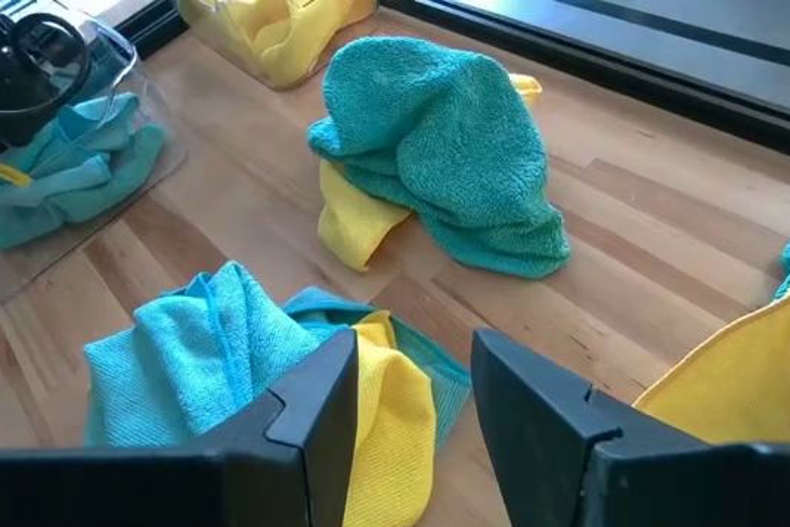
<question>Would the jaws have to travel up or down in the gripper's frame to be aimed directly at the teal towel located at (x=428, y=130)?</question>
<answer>In the end effector's frame, pointing straight at the teal towel located at (x=428, y=130) requires the gripper to move up.</answer>
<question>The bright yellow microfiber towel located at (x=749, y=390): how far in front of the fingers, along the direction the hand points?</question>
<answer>It's 10.0 cm.</answer>
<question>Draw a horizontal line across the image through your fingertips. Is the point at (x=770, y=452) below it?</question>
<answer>Yes.</answer>
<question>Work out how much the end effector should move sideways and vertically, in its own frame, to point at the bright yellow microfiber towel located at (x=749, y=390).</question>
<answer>The alignment correction needed for the bright yellow microfiber towel located at (x=749, y=390) in the gripper frame is 17.1 cm right and 8.3 cm down.</answer>
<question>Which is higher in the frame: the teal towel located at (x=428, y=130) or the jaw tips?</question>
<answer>The teal towel located at (x=428, y=130) is higher in the frame.</answer>
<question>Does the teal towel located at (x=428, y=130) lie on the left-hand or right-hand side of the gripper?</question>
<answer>Confirmed: right.</answer>
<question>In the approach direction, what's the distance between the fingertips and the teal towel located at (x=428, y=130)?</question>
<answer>Around 24.5 cm forward.</answer>
